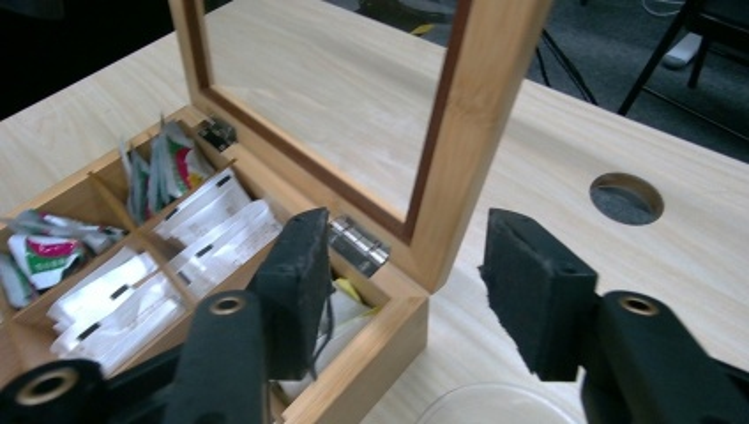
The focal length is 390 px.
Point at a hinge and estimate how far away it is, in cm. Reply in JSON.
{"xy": [352, 241], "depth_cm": 19.9}
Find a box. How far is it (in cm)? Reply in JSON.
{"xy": [287, 174], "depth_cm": 22.6}
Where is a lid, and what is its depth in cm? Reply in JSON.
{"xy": [334, 113], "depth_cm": 18.8}
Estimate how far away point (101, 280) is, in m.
0.211
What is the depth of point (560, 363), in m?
0.071
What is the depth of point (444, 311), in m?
0.249
